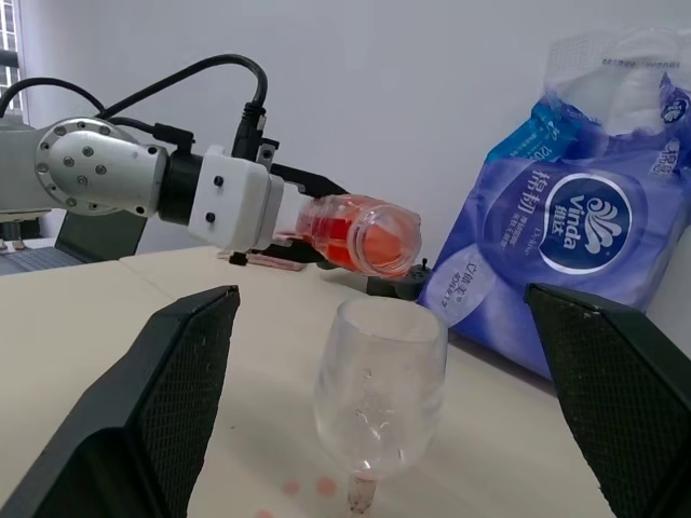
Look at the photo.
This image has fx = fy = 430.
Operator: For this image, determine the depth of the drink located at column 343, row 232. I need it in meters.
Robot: 0.26 m
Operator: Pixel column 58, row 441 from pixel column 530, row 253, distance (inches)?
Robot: 23 in
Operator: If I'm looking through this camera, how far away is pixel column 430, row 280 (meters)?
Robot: 0.62 m
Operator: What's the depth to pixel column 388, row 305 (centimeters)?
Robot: 25 cm
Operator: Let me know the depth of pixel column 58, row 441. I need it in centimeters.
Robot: 6 cm
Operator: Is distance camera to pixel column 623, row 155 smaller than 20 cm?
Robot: No
